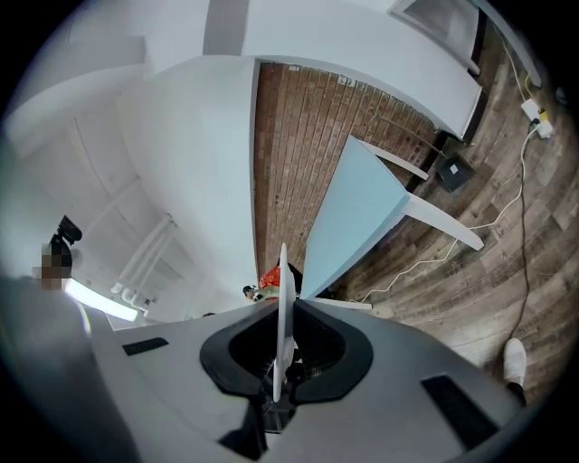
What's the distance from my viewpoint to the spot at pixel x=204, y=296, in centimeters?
about 324 centimeters

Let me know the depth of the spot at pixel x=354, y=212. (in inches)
about 21 inches

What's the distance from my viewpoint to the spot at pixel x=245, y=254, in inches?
about 80 inches

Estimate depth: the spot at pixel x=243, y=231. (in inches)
about 63 inches

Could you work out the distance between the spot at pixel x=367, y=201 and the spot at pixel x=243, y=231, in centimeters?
about 144 centimeters

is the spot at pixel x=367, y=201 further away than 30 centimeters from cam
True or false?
true

